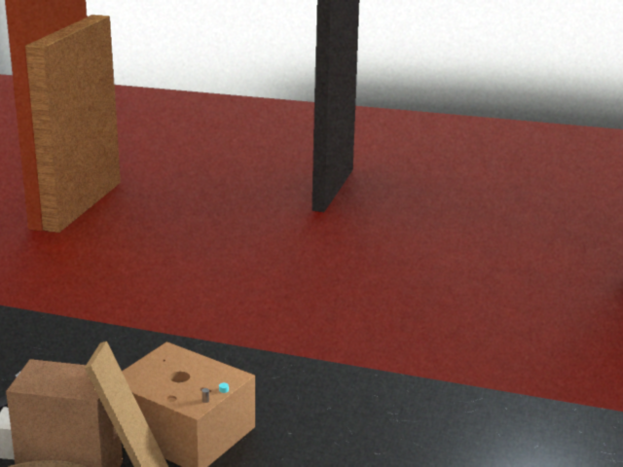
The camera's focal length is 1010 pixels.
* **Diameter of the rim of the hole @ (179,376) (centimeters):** 2.5
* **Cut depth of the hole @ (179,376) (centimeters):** 1.3
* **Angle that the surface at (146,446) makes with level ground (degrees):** 68
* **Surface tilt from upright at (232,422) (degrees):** 0
